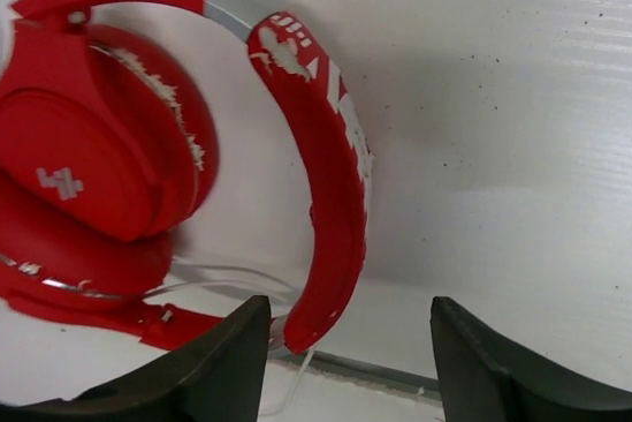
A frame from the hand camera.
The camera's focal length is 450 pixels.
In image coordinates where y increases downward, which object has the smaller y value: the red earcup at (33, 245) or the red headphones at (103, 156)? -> the red headphones
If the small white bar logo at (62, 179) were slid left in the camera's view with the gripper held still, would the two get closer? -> no
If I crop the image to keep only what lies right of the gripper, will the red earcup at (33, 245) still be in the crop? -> no
